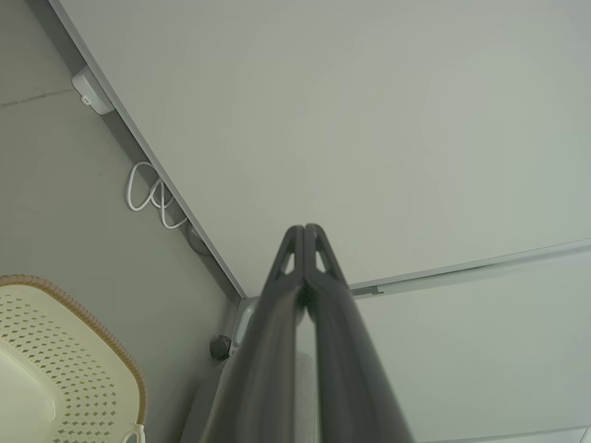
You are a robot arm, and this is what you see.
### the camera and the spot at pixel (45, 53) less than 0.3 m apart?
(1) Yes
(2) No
(2) No

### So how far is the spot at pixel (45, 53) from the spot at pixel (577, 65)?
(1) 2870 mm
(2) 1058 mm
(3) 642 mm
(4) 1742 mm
(2) 1058 mm

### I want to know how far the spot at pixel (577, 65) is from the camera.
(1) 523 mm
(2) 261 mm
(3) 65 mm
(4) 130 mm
(1) 523 mm

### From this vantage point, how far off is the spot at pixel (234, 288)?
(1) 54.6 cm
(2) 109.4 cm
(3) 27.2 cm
(2) 109.4 cm

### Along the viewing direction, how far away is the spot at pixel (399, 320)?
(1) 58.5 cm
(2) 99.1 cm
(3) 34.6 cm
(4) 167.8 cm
(2) 99.1 cm

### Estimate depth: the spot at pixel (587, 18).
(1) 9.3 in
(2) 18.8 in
(2) 18.8 in

